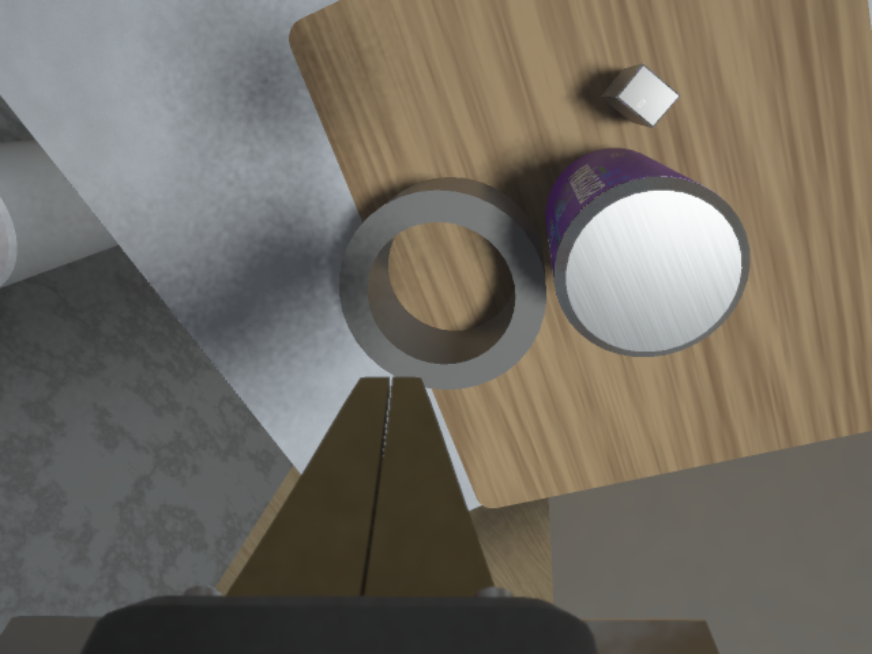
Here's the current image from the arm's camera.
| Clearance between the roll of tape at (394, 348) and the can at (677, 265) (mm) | 6 |
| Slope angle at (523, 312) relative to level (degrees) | 0 |
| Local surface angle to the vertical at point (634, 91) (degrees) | 89 |
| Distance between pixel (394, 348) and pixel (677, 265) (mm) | 156 |
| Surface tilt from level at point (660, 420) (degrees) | 0 |
